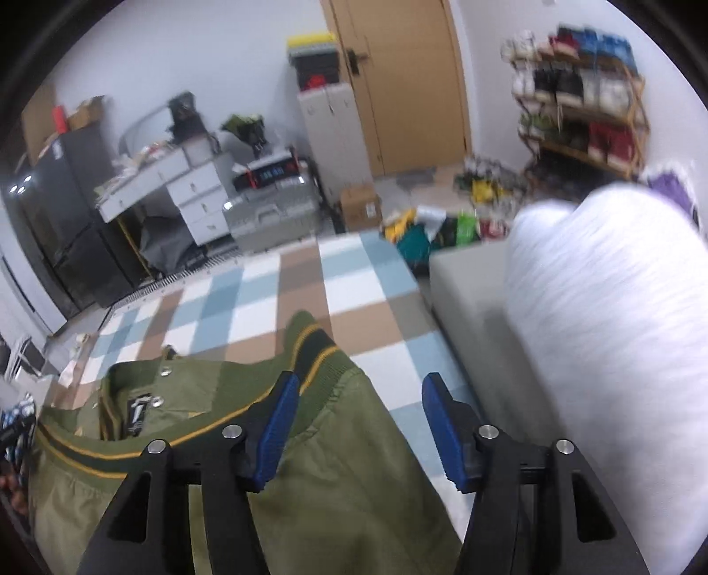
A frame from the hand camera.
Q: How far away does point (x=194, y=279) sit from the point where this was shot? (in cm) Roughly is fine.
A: Point (x=194, y=279) sits 133 cm from the camera.
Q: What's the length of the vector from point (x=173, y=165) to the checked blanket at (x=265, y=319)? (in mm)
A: As the crow flies, point (x=173, y=165) to the checked blanket at (x=265, y=319) is 1456 mm.
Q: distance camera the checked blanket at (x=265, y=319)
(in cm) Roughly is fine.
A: From the viewpoint of this photo, the checked blanket at (x=265, y=319) is 30 cm away.
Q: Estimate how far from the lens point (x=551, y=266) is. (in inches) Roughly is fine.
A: From the lens, point (x=551, y=266) is about 4 in away.
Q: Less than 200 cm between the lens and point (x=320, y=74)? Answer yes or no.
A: Yes
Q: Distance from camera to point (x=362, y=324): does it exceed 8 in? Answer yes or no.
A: Yes
